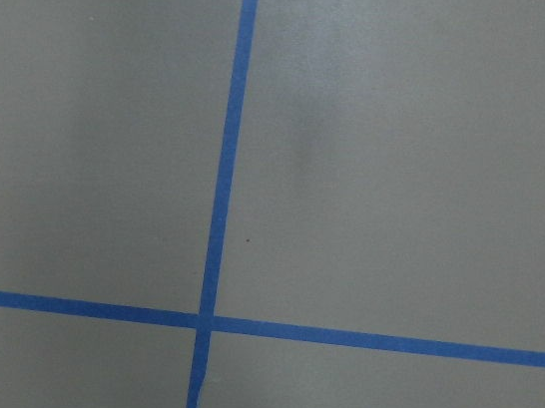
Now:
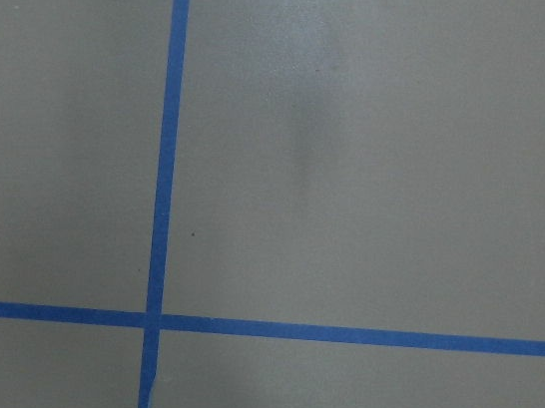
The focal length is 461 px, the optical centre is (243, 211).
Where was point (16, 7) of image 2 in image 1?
[90, 17]
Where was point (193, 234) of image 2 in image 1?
[247, 240]
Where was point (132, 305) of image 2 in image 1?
[185, 306]
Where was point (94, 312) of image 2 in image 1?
[148, 311]
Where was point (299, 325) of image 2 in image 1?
[347, 334]
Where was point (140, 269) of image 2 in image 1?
[195, 272]
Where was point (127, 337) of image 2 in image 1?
[178, 337]
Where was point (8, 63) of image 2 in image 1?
[79, 69]
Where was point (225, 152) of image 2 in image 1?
[281, 162]
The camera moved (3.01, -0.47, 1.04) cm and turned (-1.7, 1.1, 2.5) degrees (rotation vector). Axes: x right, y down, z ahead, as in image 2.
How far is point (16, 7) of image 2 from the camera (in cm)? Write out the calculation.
Same point in image 1: (90, 17)
Lens distortion: small
Corrected for the turn = (90, 17) rotated by (1.7, -1.1, -2.5) degrees = (69, 7)
Parallax in x = 69 - 16 = 53 px
Pixels from centre = 69 - 243 = -174 px
Depth = (focal length × move right - pixels from centre × move ahead) / parallax = (461 × 3.01 - (-174) × 1.04) / 53 = (1387.61 - (-180.96)) / 53 = 1568.57 / 53 = 29.6 cm
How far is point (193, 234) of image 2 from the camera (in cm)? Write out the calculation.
Same point in image 1: (247, 240)
Lens distortion: small
Corrected for the turn = (247, 240) rotated by (1.7, -1.1, -2.5) degrees = (239, 226)
Parallax in x = 239 - 193 = 46 px
Pixels from centre = 239 - 243 = -4 px
Depth = (focal length × move right - pixels from centre × move ahead) / parallax = (461 × 3.01 - (-4) × 1.04) / 46 = (1387.61 - (-4.16)) / 46 = 1391.77 / 46 = 30.3 cm
